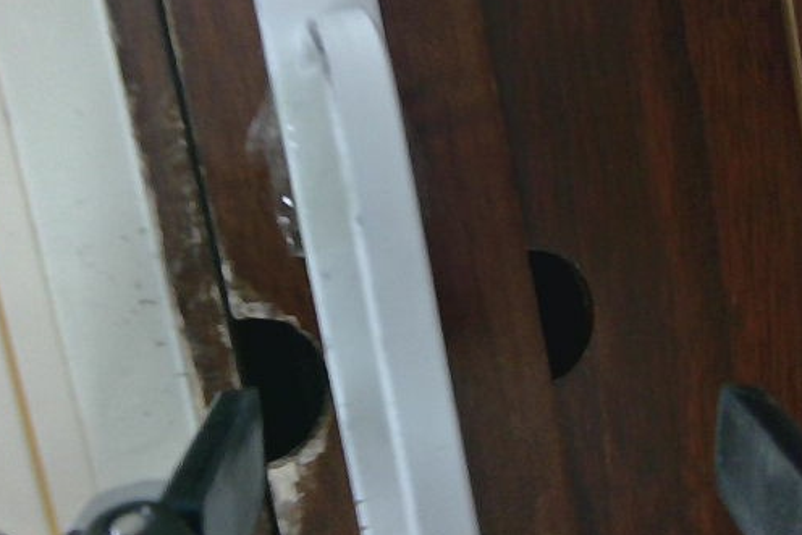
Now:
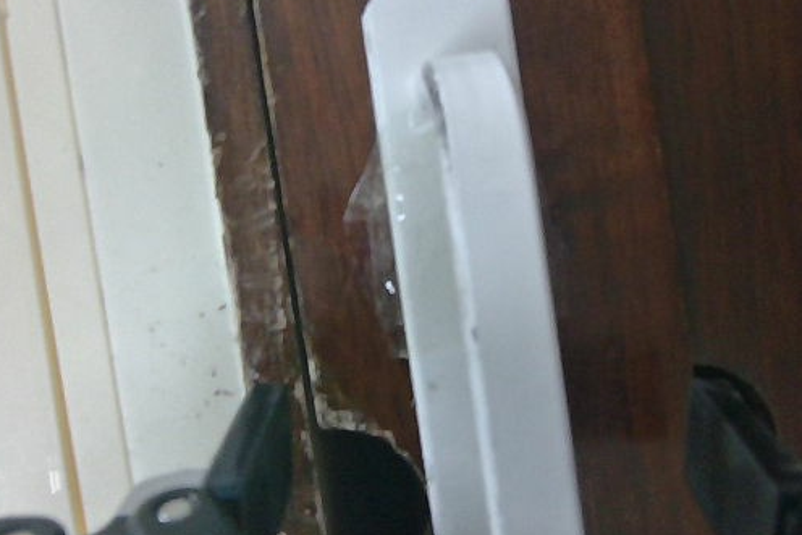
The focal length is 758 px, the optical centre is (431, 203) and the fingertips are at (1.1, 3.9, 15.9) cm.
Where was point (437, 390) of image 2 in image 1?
[331, 278]
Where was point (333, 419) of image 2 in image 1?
[246, 310]
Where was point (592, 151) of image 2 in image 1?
[443, 87]
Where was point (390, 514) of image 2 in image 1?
[297, 384]
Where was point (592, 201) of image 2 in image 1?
[445, 126]
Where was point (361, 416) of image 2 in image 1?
[269, 306]
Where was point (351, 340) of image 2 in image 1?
[257, 245]
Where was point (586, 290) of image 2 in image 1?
[444, 196]
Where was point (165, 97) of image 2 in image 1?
[80, 57]
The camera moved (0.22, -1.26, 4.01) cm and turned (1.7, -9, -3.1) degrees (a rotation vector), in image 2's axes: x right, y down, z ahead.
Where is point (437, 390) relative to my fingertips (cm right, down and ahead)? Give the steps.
In image 1: (331, 278)
Lens distortion: small
Corrected for the turn = (331, 278) rotated by (-1.7, 9, 3.1) degrees = (446, 298)
Shift in y = 298 − 390 = -92 px
Pixels from centre = 298 − 203 = 95 px
Depth = (focal length × move down − pixels from centre × move ahead) / shift = (758 × (-1.26) − 95 × 4.01) / (-92) = (-955.08 − 380.95) / (-92) = -1336.03 / (-92) = 14.5 cm
Right of the camera = (x − centre x) × depth / focal length = (437 − 431) × 14.5 / 758 = 0.1 cm
Down from the camera = (y − centre y) × depth / focal length = (390 − 203) × 14.5 / 758 = 3.6 cm
Offset = (right, down, depth) − fingertips = (0.1, 3.6, 14.5) − (1.1, 3.9, 15.9) = (-1.0, -0.3, -1.4) cm
Between the fingers? yes
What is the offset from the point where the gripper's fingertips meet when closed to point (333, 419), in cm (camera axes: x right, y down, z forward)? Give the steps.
In image 1: (246, 310)
Lens distortion: small
Corrected for the turn = (246, 310) rotated by (-1.7, 9, 3.1) degrees = (362, 323)
Shift in y = 323 − 419 = -96 px
Pixels from centre = 323 − 203 = 120 px
Depth = (focal length × move down − pixels from centre × move ahead) / shift = (758 × (-1.26) − 120 × 4.01) / (-96) = (-955.08 − 481.2) / (-96) = -1436.28 / (-96) = 15.0 cm
Right of the camera = (x − centre x) × depth / focal length = (333 − 431) × 15.0 / 758 = -1.9 cm
Down from the camera = (y − centre y) × depth / focal length = (419 − 203) × 15.0 / 758 = 4.3 cm
Offset = (right, down, depth) − fingertips = (-1.9, 4.3, 15.0) − (1.1, 3.9, 15.9) = (-3.0, 0.4, -0.9) cm
Between the fingers? maybe
